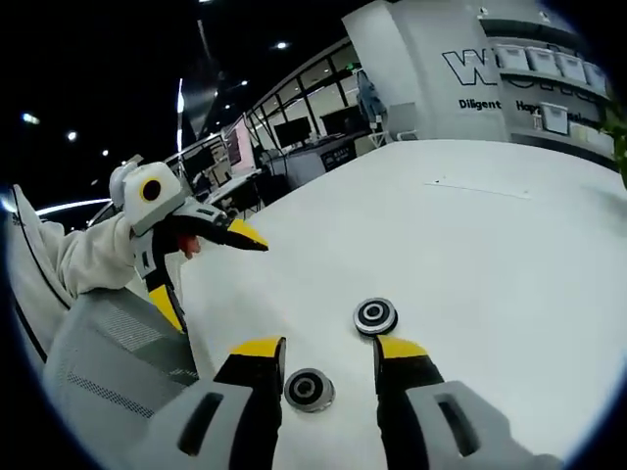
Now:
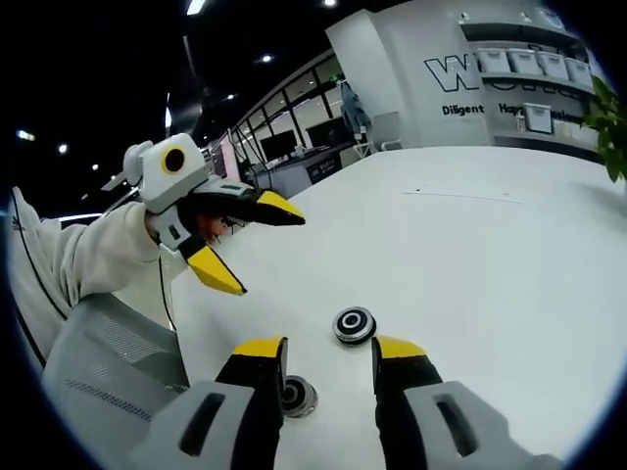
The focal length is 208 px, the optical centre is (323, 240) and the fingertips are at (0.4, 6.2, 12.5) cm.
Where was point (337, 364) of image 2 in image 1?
[357, 357]
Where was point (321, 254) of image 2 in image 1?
[338, 242]
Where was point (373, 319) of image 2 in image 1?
[395, 311]
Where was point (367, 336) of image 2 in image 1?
[389, 329]
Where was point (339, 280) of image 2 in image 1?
[358, 270]
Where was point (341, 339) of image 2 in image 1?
[361, 331]
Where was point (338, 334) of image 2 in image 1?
[359, 326]
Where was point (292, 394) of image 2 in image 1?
[308, 387]
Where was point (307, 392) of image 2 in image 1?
[324, 385]
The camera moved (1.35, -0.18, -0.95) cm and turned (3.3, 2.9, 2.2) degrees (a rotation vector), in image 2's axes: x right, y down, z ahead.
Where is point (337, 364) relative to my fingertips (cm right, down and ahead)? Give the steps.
Same point in image 1: (357, 357)
Lens distortion: too large to triangulate
Depth ≈ 17.8 cm
Right of the camera ≈ 1.4 cm
Down from the camera ≈ 12.1 cm
Offset = (right, down, depth) - fingertips = (1.4, 12.1, 17.8) - (0.4, 6.2, 12.5) = (1.0, 5.9, 5.3) cm
Is that point where the fingertips would close? no
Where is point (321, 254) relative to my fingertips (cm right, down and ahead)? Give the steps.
Same point in image 1: (338, 242)
Lens distortion: small
Without the rotation = (338, 242) rotated by (-3.3, -2.9, -2.2) degrees = (328, 254)
Parallax in x = 328 - 321 = 7 px, too small to triangulate
Depth ≈ 36.4 cm
Right of the camera = (x - centre x) × depth / focal length = (321 - 323) × 36.4 / 208 = -0.3 cm
Down from the camera = (y - centre y) × depth / focal length = (254 - 240) × 36.4 / 208 = 2.4 cm
Offset = (right, down, depth) - fingertips = (-0.3, 2.4, 36.4) - (0.4, 6.2, 12.5) = (-0.7, -3.8, 23.9) cm
Is that point where the fingertips would close? no
